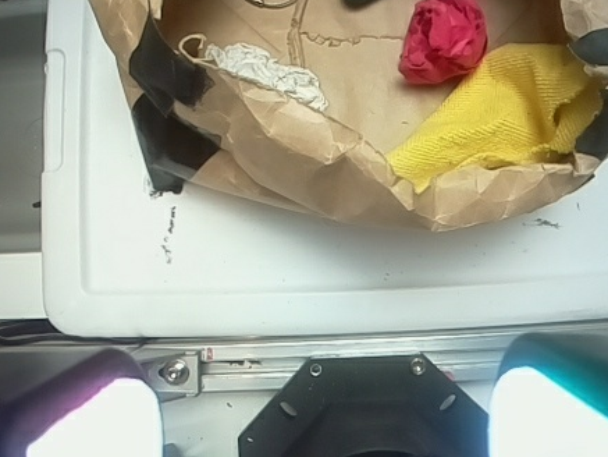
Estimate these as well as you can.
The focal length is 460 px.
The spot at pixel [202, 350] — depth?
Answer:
0.29 m
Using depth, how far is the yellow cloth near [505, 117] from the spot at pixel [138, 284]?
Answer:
0.24 m
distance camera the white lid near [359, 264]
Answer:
0.29 m
